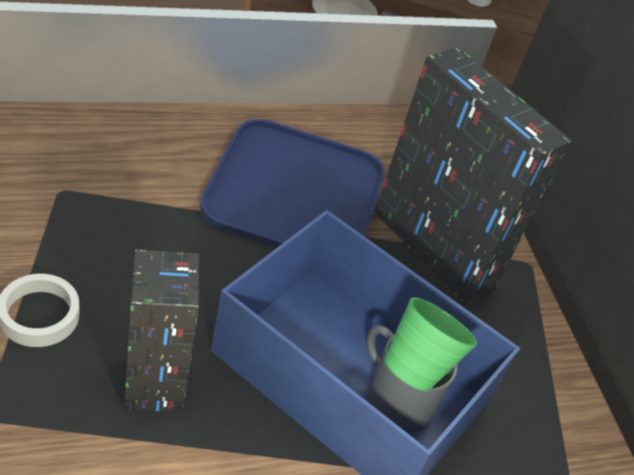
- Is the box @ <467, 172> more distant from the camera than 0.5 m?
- yes
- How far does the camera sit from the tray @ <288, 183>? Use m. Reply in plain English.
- Around 1.4 m.
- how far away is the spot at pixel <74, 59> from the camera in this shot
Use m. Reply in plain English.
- Looks like 1.3 m.
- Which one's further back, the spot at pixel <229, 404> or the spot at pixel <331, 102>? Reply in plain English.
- the spot at pixel <331, 102>
